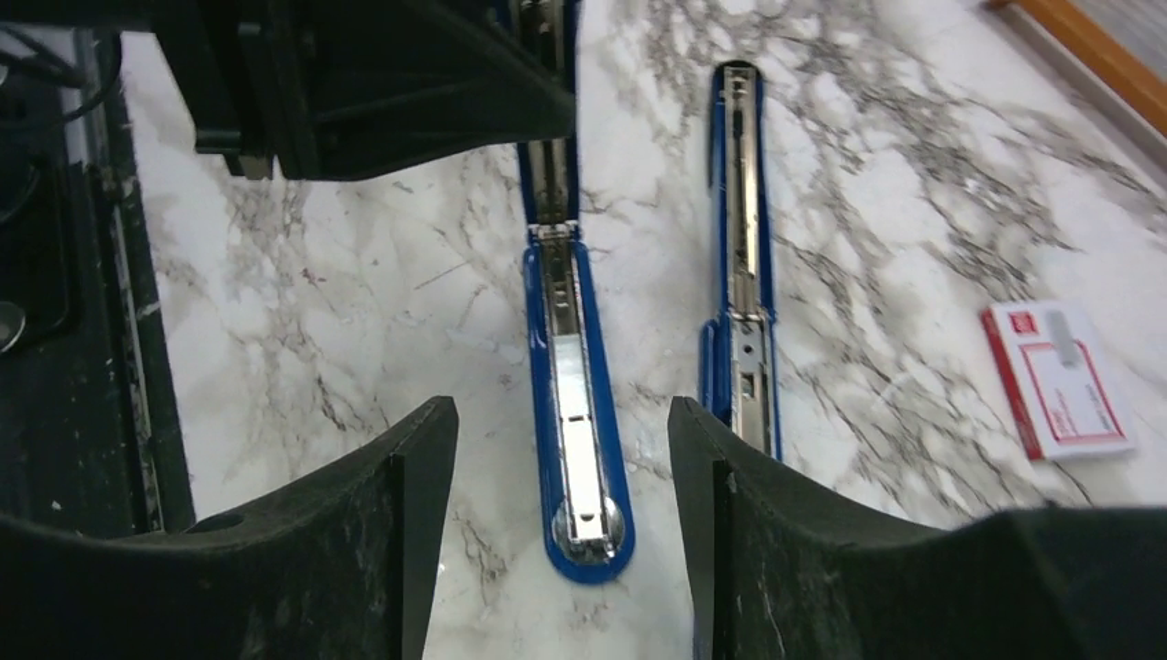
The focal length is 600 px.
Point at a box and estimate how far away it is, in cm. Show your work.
Pixel: (1071, 413)
Endpoints: (1033, 302), (1084, 454)
Span in pixels = √((1084 - 1033)² + (454 - 302)²) = 160 px
True span ≈ 6.7 cm
Depth = focal length × true span / span in pixels = 600 × 6.7 / 160 = 25.1 cm
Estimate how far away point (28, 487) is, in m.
0.267
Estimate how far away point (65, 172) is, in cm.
33.1
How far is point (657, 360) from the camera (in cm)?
27.3
